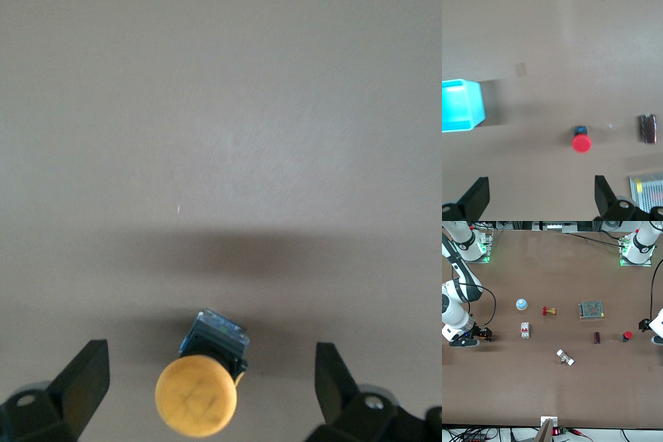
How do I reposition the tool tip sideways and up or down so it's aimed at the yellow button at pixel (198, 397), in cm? 0.7 centimeters left, 1.8 centimeters down
